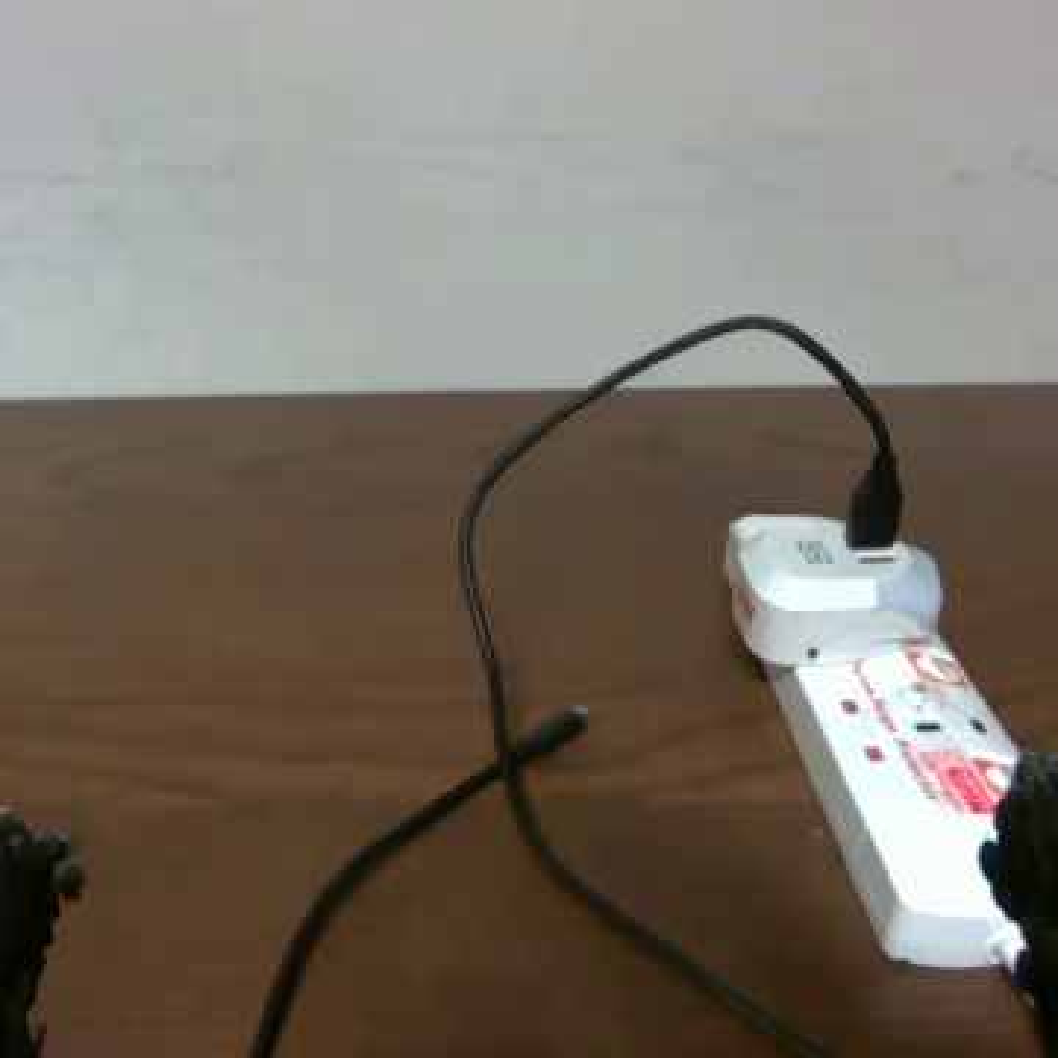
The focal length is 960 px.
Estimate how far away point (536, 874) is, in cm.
29.4
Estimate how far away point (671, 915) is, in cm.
28.1
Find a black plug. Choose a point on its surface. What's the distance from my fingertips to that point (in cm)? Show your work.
Where the fingertips would meet: at (482, 875), depth ≈ 9.5 cm
Black plug: at (877, 498), depth ≈ 33.7 cm
Ahead = object depth − fingertip depth = 33.7 − 9.5 = 24.2 cm
Right of the fingertips ≈ 13.9 cm
Down from the fingertips ≈ -4.4 cm
Total distance = √(ahead² + right² + down²) = √(24.2² + 13.9² + (-4.4)²) = 28.3 cm
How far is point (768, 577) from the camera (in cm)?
33.8
